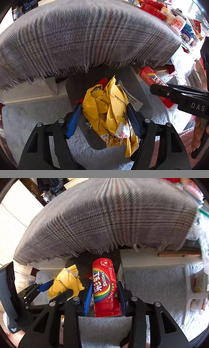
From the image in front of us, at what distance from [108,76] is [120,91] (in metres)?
0.098

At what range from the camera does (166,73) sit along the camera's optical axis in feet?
1.852

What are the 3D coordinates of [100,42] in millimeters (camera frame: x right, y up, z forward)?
(-6, 69, 122)

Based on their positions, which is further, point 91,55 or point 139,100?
point 139,100

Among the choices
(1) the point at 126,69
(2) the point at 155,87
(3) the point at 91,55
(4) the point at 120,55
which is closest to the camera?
(2) the point at 155,87

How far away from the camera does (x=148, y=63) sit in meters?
0.235

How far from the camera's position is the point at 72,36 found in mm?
95

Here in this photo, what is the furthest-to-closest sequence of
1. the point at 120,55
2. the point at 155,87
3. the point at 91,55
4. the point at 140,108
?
the point at 140,108 > the point at 120,55 > the point at 91,55 > the point at 155,87

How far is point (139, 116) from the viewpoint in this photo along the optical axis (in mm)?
81

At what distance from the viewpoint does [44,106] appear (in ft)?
1.061

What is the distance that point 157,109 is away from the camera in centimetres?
45.1

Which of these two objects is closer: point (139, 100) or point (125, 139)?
point (125, 139)

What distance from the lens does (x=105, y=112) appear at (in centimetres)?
9.5

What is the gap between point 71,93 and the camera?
0.567 feet

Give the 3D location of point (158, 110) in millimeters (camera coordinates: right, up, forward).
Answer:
(376, -184, 450)

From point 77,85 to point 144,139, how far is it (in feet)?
0.558

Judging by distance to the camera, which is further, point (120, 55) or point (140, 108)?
point (140, 108)

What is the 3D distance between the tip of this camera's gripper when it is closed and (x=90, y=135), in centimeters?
8.0

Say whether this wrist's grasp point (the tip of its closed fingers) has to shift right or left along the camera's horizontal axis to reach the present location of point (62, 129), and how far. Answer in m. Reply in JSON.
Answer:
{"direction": "left", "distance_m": 0.040}

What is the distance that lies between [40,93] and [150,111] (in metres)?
0.433

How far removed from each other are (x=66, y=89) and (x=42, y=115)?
0.314 m

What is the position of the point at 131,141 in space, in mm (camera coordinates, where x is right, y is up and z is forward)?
(38, -81, 88)

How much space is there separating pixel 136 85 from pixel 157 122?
425 millimetres

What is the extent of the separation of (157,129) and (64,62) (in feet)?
0.578

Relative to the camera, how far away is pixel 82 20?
7.7 cm

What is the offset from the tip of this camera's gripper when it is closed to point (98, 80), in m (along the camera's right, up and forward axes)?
(-0.015, 0.045, 0.068)

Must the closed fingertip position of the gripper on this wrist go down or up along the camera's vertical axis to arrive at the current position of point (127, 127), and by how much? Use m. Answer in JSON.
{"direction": "down", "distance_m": 0.023}
